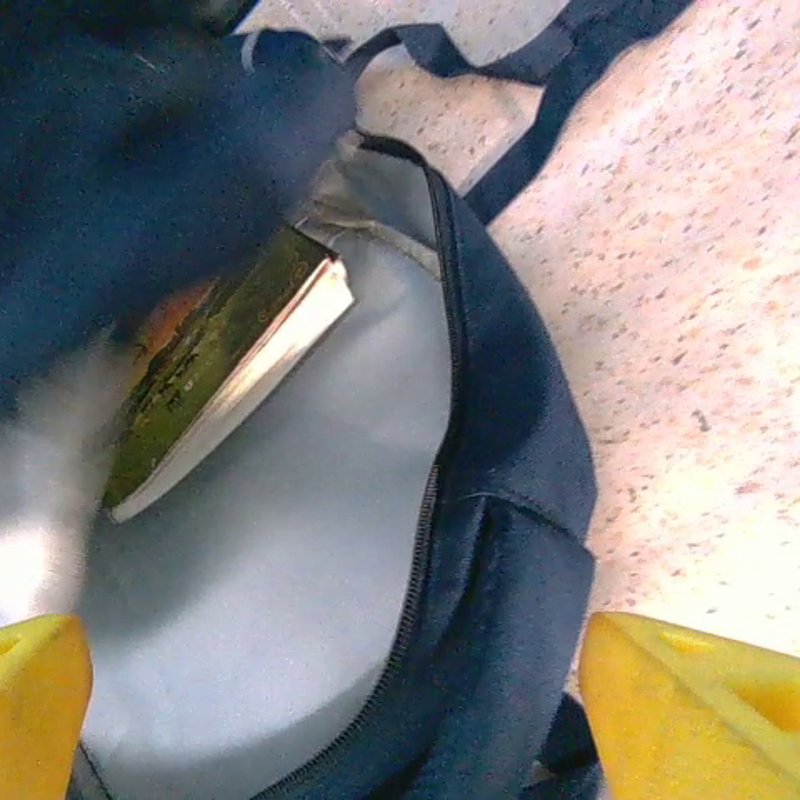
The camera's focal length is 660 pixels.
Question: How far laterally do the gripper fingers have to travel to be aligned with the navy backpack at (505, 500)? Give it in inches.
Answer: 1.8 in to the right to line up with the navy backpack at (505, 500).

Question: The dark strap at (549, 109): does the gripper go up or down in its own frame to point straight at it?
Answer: For pointing at the dark strap at (549, 109), the required vertical shift in the tool frame is up.

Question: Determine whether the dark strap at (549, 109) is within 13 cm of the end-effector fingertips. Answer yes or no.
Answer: no

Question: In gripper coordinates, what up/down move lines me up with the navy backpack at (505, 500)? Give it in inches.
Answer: In the tool frame, the vertical correction needed to align with the navy backpack at (505, 500) is 1.0 in down.

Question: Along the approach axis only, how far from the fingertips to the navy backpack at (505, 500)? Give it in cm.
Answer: I'd say 7.4 cm.

